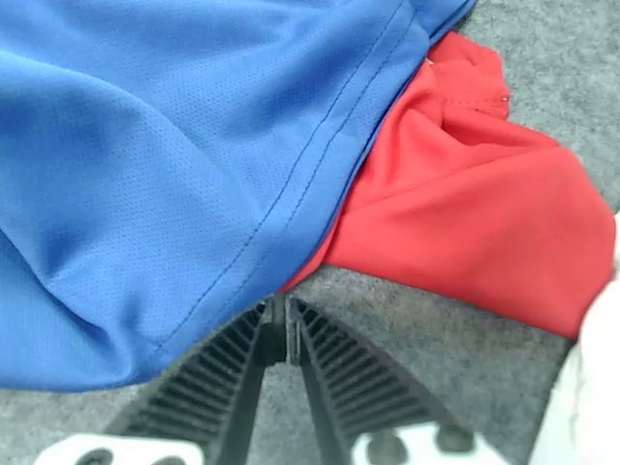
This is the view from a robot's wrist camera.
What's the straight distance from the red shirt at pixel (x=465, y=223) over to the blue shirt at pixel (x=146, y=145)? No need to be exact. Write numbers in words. ten centimetres
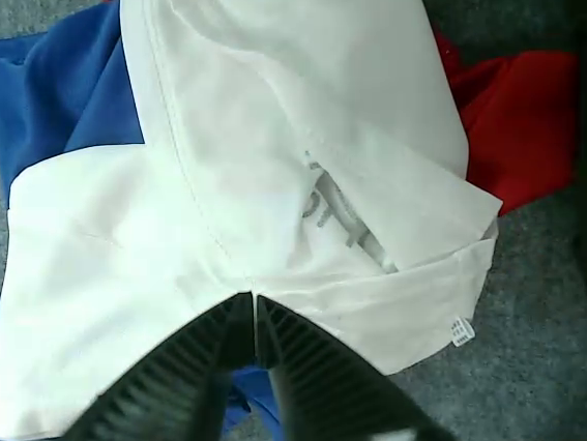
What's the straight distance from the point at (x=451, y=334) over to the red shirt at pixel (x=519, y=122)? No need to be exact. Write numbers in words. ten centimetres
